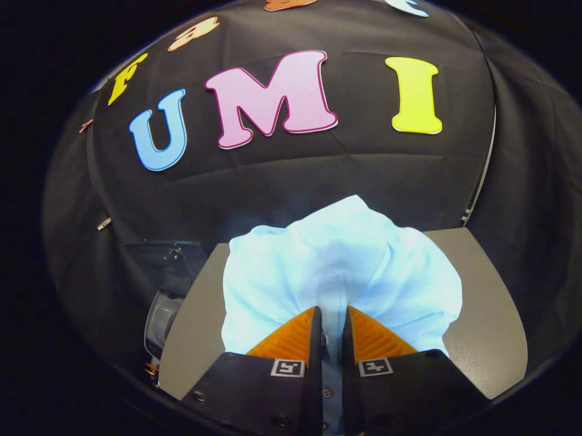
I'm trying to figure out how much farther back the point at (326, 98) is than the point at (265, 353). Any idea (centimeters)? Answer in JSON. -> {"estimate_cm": 34.6}
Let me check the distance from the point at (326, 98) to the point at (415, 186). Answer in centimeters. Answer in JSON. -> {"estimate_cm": 39.7}
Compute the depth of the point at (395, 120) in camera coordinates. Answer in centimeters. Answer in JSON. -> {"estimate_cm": 41.7}
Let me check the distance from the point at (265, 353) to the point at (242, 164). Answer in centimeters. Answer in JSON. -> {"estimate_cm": 58.3}
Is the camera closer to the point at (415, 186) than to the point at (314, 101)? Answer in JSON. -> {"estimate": false}
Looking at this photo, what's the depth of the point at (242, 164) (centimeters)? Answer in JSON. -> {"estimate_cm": 58.0}
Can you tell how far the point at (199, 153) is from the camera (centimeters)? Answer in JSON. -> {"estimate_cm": 57.5}
